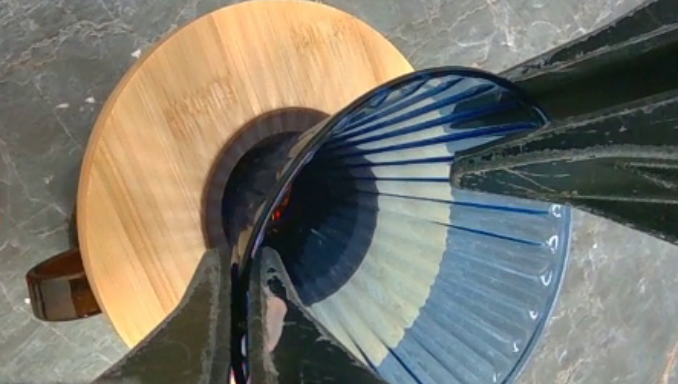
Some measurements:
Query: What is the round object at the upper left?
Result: It is a round wooden disc with a hole in the middle.
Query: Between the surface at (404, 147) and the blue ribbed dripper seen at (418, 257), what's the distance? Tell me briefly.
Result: Around 4.0 cm.
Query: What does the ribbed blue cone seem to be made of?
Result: Clear glass or plastic
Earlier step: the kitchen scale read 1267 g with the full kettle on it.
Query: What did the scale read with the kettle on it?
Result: The scale read 1267 g.
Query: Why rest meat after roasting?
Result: Resting lets the juices settle so the meat stays moist when cut.
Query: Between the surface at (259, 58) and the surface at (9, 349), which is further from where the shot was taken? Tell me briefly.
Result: My answer is the surface at (9, 349).
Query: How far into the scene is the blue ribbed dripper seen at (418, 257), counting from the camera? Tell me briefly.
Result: About 20.3 cm from the camera.
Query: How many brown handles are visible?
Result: There is one brown handle visible.
